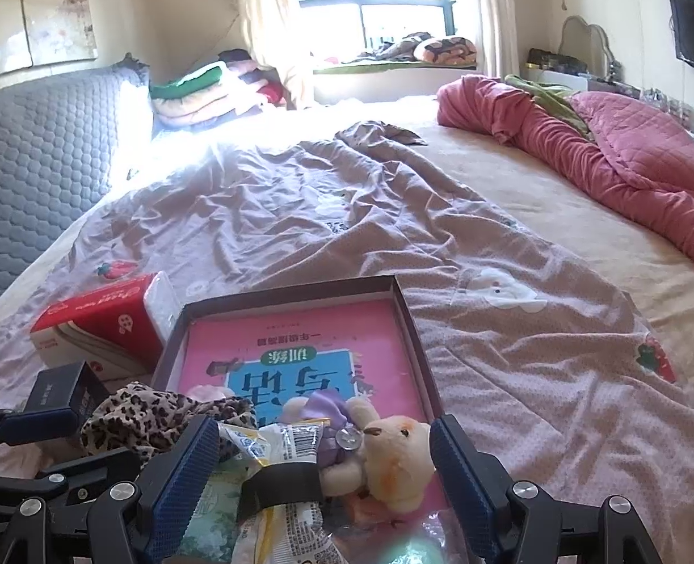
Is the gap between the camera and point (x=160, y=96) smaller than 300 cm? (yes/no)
Yes
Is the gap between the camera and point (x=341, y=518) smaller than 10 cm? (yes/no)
No
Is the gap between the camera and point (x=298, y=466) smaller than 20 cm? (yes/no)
Yes
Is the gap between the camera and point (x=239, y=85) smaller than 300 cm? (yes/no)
Yes
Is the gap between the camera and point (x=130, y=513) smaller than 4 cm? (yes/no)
No
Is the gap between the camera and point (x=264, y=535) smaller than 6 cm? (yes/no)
No
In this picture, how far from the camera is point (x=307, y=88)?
Approx. 235.2 cm
